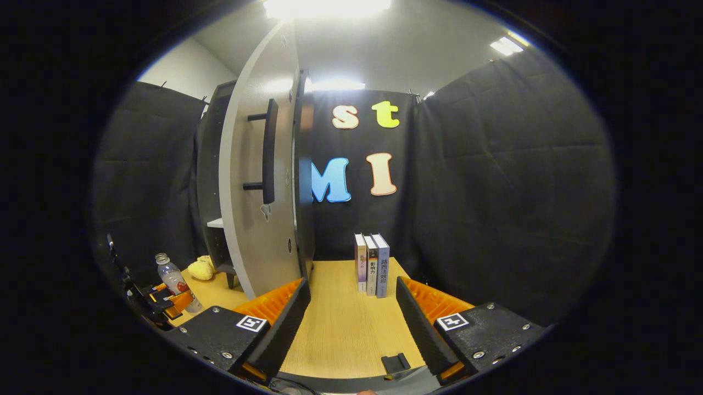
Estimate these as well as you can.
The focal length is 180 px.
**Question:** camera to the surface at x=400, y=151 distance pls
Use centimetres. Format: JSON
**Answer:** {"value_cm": 104.5}

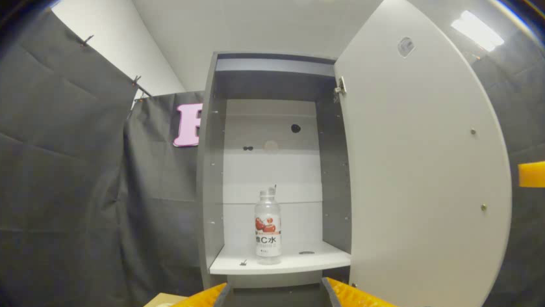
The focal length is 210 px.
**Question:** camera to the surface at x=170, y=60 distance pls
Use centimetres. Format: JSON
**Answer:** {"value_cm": 248.0}

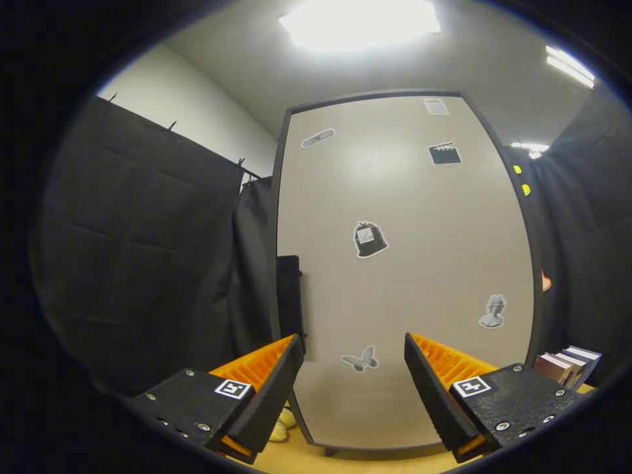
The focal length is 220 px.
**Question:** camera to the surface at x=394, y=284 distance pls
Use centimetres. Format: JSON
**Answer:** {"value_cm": 24.7}

